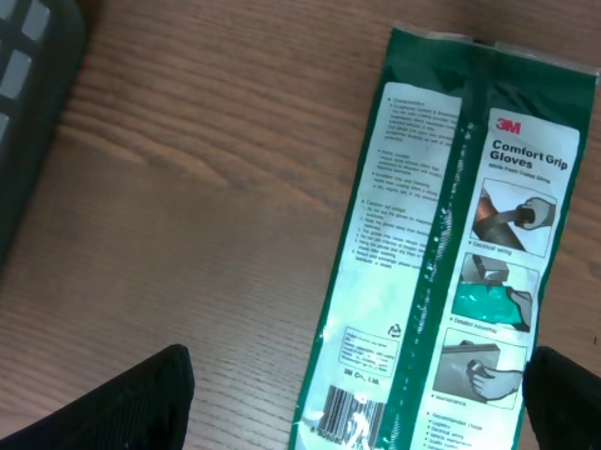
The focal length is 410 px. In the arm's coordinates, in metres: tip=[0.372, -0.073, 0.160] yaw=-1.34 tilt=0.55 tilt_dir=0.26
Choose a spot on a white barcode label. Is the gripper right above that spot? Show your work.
White barcode label: pixel (353, 413)
Going straight down, the gripper lands at: (356, 303)
Offset right in the image ~ -0.001 m
Offset up in the image ~ -0.066 m
Image right, in the arm's axes = (cos(yaw), sin(yaw)) = (cos(-1.34), sin(-1.34)) = (0.229, -0.973)
Image up, in the arm's axes = (-sin(yaw), cos(yaw)) = (0.973, 0.229)
Move = offset right * image right + offset up * image up = -0.001 * (0.229, -0.973) + (-0.066) * (0.973, 0.229) = (-0.064, -0.014) m
Target = tip + move = (0.372, -0.073) + (-0.064, -0.014) = (0.308, -0.087) m
Length of the move = sqrt((-0.064)**2 + (-0.014)**2) = 0.066 m
Lined up (within 0.02 m)? 0.066 >= 0.02, so no
